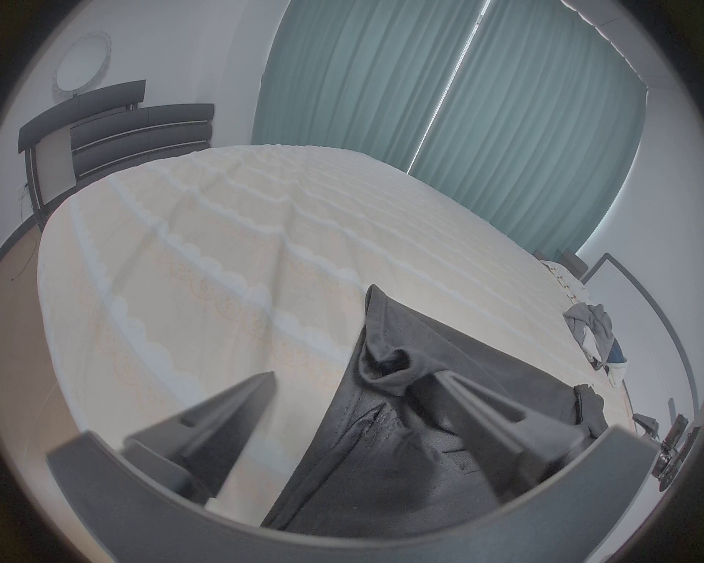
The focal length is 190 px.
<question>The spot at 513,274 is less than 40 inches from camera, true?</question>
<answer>yes</answer>
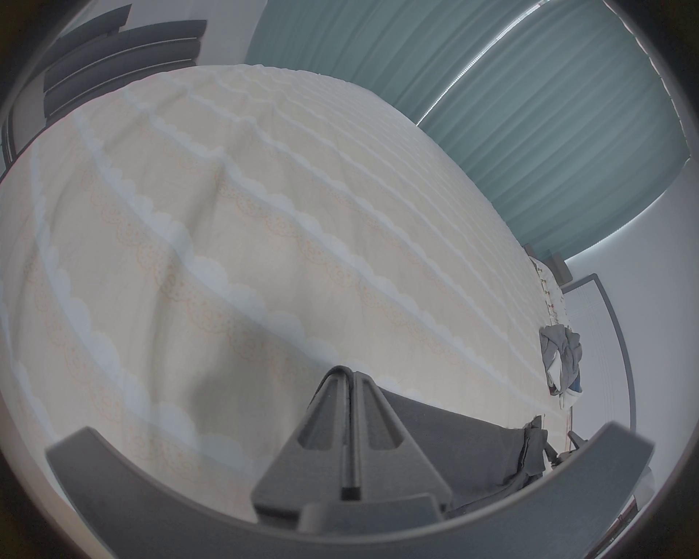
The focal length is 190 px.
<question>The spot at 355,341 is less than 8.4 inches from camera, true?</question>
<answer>yes</answer>
